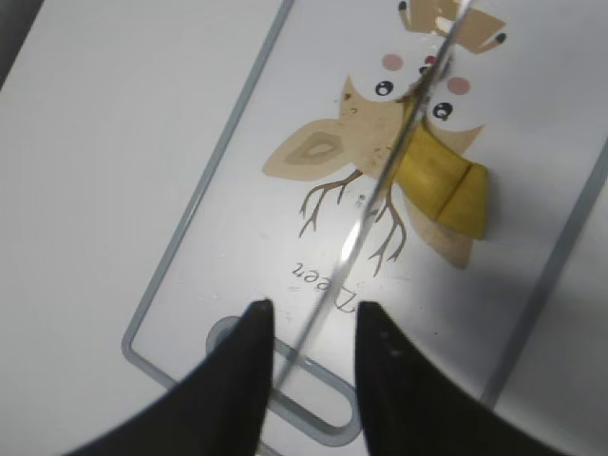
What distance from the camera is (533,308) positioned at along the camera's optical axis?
10.27 inches

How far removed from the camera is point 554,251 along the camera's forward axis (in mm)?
260

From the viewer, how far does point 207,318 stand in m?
0.310

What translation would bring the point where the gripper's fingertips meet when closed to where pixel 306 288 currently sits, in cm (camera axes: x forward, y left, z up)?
(17.4, 0.3, -1.5)

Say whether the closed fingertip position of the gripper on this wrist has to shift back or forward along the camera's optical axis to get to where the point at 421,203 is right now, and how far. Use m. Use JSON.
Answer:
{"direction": "forward", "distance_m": 0.144}

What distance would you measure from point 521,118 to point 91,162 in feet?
0.969

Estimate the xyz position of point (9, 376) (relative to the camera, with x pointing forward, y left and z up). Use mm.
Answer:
(353, 224, -123)

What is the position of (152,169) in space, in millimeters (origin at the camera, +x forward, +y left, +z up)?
(336, 111, 31)

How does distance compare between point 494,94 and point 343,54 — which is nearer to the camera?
point 494,94

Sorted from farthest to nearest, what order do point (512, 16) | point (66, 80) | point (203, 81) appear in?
point (66, 80), point (203, 81), point (512, 16)

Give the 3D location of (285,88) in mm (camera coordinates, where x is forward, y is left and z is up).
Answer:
(310, 15, 82)

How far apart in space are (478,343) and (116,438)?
240 millimetres

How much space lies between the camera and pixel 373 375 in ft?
0.312

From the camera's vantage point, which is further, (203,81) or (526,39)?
(203,81)

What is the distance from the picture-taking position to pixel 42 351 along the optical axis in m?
0.347

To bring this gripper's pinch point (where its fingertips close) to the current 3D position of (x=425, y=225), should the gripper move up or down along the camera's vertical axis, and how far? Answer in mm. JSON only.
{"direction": "up", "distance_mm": 25}

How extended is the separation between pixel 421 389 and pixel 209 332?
250 mm

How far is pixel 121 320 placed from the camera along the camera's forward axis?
0.331 m

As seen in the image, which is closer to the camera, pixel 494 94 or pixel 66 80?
pixel 494 94

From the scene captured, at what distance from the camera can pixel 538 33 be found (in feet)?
0.891

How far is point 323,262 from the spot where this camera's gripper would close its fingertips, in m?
0.173

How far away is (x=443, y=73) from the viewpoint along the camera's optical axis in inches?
11.12

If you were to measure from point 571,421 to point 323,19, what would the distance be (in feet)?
0.910

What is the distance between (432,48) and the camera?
0.936 ft

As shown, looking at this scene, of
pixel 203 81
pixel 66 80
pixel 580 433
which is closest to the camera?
pixel 580 433

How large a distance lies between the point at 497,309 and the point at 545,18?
0.169 meters

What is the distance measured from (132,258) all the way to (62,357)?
0.091 metres
